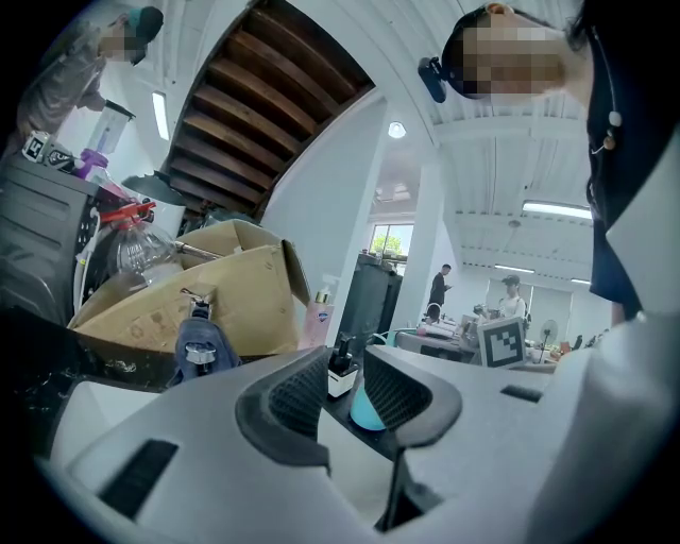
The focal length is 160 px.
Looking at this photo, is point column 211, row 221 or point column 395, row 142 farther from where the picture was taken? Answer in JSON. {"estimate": "point column 395, row 142"}
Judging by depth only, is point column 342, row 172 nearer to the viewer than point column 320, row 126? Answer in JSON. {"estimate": true}
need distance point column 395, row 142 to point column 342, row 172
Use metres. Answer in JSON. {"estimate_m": 1.21}
